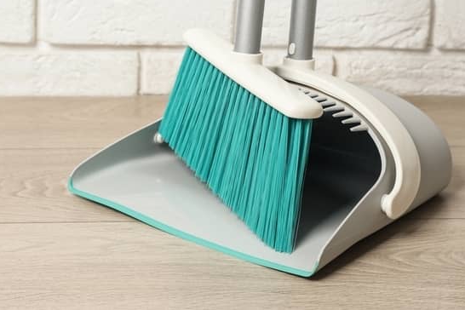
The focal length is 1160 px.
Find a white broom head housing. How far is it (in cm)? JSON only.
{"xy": [252, 75], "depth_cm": 94.6}
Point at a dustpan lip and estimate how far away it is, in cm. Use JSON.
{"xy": [186, 234], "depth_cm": 92.5}
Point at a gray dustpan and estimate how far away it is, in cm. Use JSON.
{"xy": [324, 198], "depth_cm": 98.8}
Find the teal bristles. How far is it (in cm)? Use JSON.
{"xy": [239, 149], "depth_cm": 94.7}
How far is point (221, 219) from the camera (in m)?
0.953
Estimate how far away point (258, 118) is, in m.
0.923
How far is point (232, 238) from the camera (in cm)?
92.0
